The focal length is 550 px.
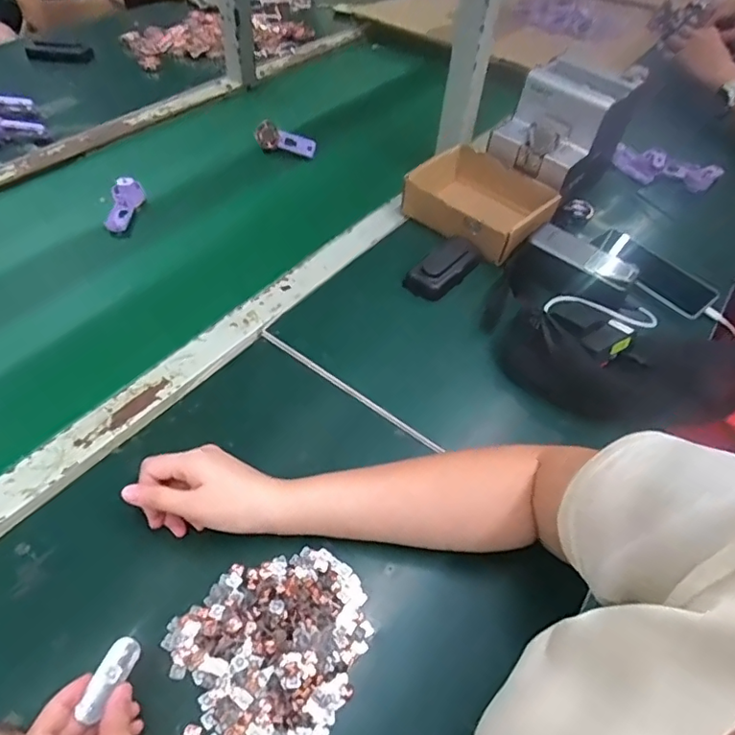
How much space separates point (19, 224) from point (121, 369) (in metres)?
0.265

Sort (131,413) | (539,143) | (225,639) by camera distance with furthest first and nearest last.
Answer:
(539,143), (131,413), (225,639)

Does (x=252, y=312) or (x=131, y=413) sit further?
(x=252, y=312)

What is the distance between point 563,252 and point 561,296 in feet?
0.204

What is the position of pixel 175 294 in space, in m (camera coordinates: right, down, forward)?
(-0.315, -0.120, 0.902)

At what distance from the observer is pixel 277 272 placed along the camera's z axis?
910mm

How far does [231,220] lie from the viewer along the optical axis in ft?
2.879

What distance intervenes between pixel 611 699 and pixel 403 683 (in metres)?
0.203

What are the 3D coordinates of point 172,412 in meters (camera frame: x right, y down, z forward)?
(-0.188, 0.043, 0.529)

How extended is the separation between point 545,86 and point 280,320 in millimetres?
479

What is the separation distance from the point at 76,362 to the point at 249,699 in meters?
0.693

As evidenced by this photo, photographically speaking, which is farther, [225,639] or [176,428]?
[176,428]

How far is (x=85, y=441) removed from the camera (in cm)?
49.5

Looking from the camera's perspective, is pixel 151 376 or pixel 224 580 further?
pixel 151 376

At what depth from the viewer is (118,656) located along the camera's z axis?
0.363m

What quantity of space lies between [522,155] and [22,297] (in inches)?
29.74

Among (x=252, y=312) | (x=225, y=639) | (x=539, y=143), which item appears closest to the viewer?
(x=225, y=639)

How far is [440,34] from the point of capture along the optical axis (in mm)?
994

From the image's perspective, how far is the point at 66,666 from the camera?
42.1 centimetres

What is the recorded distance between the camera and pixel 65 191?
80.3 centimetres

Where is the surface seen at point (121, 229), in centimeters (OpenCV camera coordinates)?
(-30.9, -17.3, 69.0)

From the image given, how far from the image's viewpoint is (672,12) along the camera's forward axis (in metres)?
1.246

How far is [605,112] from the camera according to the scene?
70.3 centimetres
